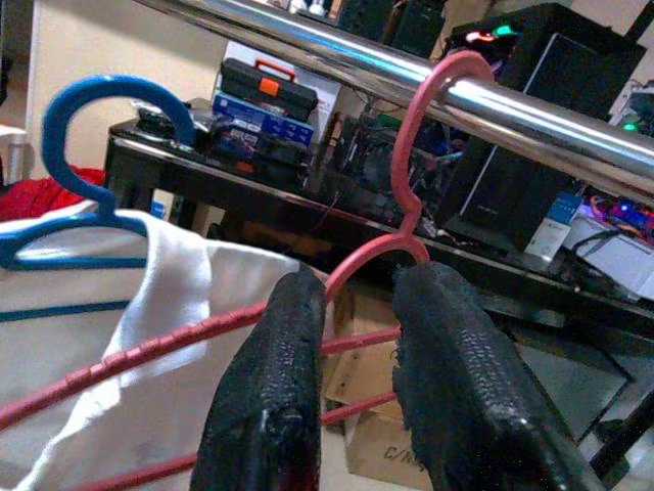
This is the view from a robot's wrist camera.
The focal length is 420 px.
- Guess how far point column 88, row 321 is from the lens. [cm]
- Estimated at 24.4 cm.
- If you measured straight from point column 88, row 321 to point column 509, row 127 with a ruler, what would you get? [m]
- The distance is about 0.244 m.
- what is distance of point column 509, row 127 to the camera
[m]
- Approximately 0.158 m.
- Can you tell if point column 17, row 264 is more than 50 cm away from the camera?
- Nope.
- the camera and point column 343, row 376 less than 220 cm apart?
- Yep.
